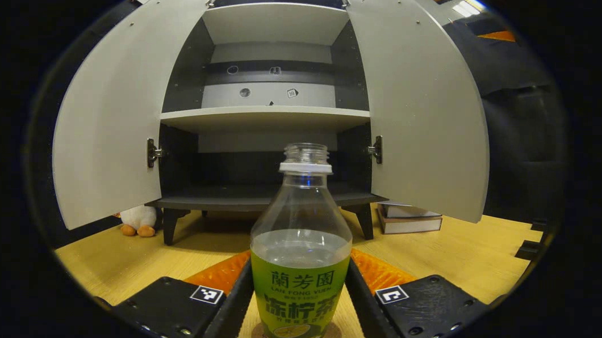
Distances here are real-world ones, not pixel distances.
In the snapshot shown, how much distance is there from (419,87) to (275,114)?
26.8 cm

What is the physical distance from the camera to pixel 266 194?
415mm

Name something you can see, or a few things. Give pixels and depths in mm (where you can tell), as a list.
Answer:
- cabinet [274, 115]: 356 mm
- wooden tabletop [126, 258]

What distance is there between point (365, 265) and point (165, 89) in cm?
44.1

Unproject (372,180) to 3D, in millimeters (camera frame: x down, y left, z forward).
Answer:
(28, -154, 374)

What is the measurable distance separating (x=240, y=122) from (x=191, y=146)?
204 millimetres

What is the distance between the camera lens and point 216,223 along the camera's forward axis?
475 millimetres

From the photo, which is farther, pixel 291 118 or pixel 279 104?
pixel 279 104

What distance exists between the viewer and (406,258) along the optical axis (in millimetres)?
301

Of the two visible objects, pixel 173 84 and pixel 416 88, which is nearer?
pixel 416 88

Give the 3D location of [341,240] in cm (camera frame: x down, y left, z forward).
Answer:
(4.6, -2.3, 9.5)

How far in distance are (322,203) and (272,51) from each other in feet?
2.302

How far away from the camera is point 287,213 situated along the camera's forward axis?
0.100 metres

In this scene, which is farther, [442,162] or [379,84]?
[379,84]

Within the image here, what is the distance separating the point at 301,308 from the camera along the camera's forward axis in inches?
3.21

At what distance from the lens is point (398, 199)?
290 mm

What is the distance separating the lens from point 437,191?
204 mm

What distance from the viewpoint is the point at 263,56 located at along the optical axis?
54.9 cm
